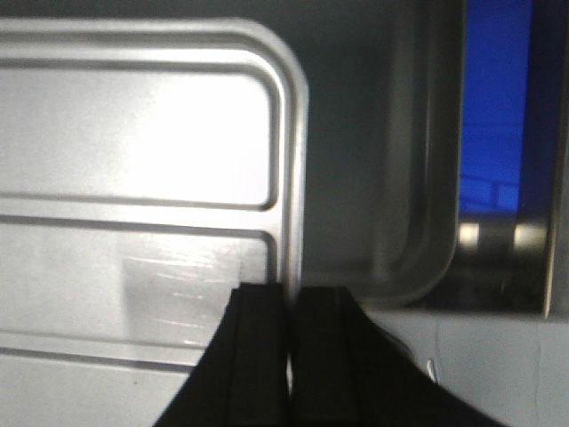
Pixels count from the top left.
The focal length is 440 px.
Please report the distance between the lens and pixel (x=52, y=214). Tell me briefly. 139 mm.
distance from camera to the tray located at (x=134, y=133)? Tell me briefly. Estimated at 131 mm.
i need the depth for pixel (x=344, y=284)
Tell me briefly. The camera is 243 mm from pixel (x=344, y=284).
